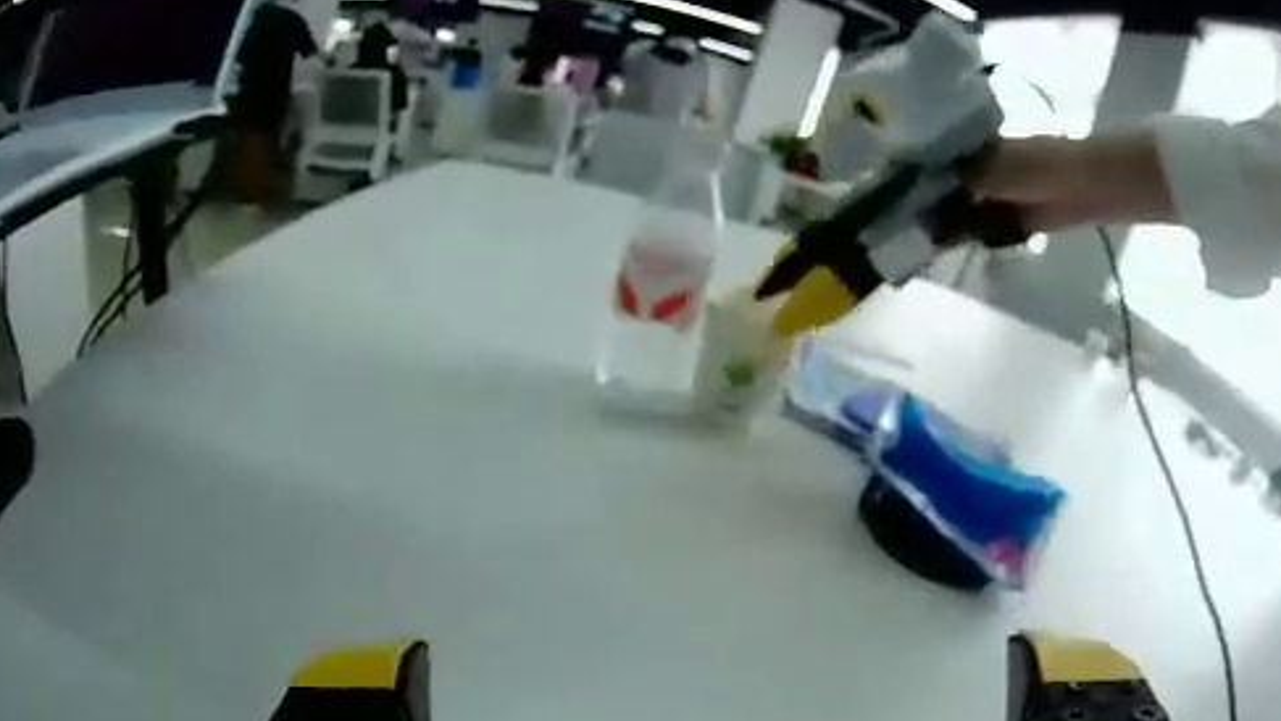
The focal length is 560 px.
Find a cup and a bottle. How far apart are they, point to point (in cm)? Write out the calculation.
Cup: pixel (743, 353), depth ≈ 34.3 cm
Bottle: pixel (643, 367), depth ≈ 34.4 cm
Difference in the image plane ≈ 6.2 cm
Depth difference = 34.4 - 34.3 = 0.1 cm
Straight-line distance = sqrt(difference in the image plane^2 + depth difference^2) = sqrt(6.2^2 + 0.1^2) = 6.2 cm
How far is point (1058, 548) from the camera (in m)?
0.362
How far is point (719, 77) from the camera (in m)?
4.976
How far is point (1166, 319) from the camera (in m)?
1.903
